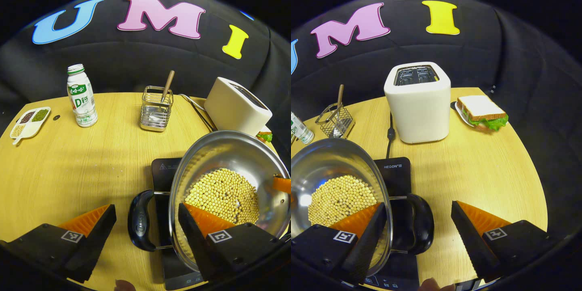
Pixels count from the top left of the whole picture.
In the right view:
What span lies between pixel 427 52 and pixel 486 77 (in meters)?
0.38

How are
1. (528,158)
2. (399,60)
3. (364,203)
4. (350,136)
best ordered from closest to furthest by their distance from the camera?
(364,203) < (528,158) < (350,136) < (399,60)

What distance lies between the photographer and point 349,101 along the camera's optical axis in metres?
0.55

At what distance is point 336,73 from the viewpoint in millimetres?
383

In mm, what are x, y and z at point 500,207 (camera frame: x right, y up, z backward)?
(134, -137, -208)

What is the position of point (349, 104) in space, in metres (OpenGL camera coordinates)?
(-0.464, 0.267, -0.561)

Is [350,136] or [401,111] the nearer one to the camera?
[401,111]

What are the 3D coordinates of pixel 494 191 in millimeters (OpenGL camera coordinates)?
(121, -103, -232)

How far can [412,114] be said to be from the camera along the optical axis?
230 millimetres

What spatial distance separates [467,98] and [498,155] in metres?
0.21

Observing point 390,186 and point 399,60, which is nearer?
point 390,186

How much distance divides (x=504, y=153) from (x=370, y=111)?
1.503ft

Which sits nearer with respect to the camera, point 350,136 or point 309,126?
point 350,136

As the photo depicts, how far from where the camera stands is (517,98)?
626 mm

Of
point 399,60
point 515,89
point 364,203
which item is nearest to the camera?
point 364,203

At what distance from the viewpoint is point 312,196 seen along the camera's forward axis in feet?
0.49

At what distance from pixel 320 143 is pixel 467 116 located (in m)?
0.34

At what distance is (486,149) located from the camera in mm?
297

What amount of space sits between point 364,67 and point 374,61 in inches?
2.22

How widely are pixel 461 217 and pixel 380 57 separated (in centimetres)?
65.9

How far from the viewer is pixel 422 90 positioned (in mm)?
191

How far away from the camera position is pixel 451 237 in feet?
0.58

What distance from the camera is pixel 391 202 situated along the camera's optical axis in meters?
0.18
